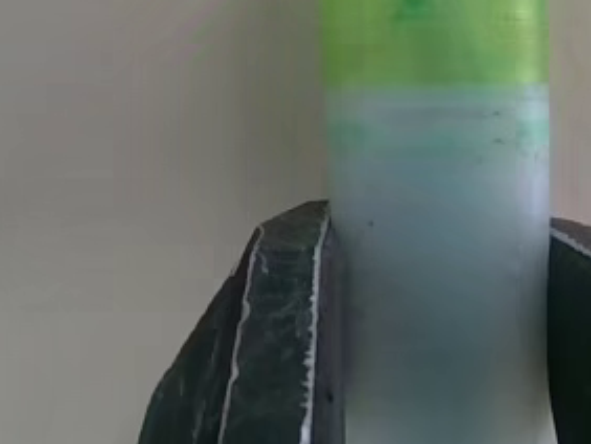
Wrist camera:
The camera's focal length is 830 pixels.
Camera distance of the highlighter located at 436,124? (in centimeters)
approx. 8.3 centimeters
Not the pixel distance, the real one: how far is the highlighter located at 436,124 from point 539,15? (in centimeters)
approx. 1.7 centimeters
Which has the larger depth value, point 317,392 or point 332,101?
point 332,101
Is point 506,231 less than 4 centimeters from the camera? Yes or no?
no
Give me the depth of point 426,197. (in centimeters)
approx. 8.5 centimeters
